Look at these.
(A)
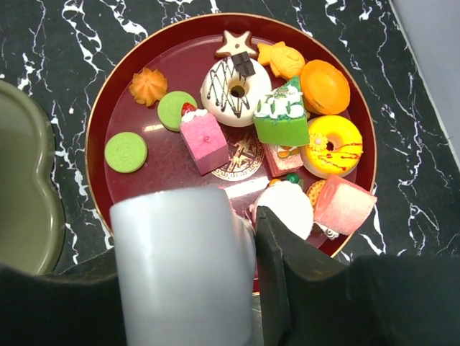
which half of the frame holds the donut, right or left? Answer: Right
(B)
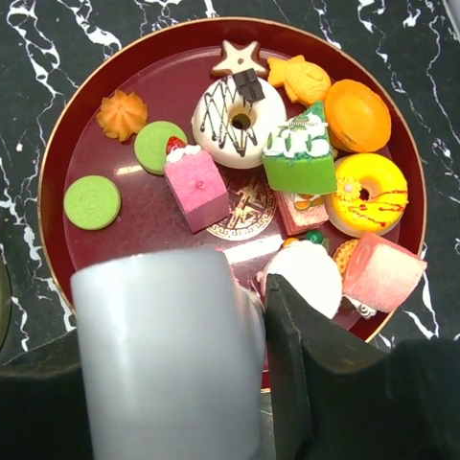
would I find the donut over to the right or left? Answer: Right
